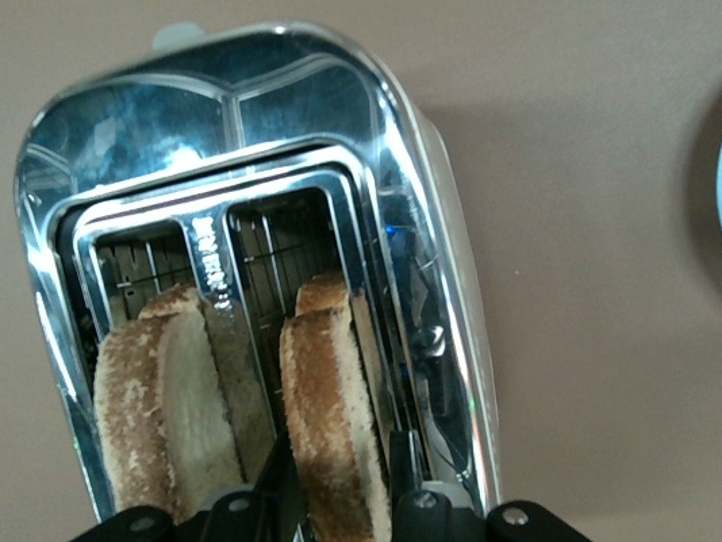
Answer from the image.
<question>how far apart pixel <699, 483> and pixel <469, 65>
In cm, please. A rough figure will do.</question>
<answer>30 cm</answer>
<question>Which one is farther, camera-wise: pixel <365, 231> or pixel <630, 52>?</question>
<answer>pixel <630, 52></answer>
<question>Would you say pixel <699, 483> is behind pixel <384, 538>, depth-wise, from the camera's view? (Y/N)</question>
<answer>Y</answer>
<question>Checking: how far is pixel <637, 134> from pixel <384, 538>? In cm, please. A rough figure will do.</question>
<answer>27 cm</answer>
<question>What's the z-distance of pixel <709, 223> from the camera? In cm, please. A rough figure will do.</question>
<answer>30 cm</answer>
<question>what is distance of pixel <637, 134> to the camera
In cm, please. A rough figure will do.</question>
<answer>31 cm</answer>
